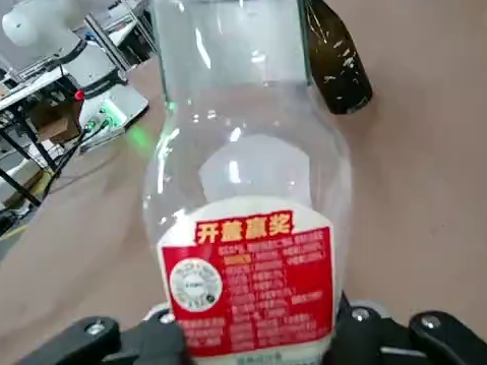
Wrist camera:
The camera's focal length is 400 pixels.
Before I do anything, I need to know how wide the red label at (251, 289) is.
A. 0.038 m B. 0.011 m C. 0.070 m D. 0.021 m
A
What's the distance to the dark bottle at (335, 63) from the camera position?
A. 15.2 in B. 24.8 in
B
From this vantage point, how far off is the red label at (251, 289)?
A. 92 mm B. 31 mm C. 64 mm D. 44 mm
A
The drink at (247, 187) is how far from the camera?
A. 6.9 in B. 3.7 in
B
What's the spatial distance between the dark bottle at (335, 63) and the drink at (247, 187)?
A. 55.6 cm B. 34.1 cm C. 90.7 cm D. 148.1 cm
A
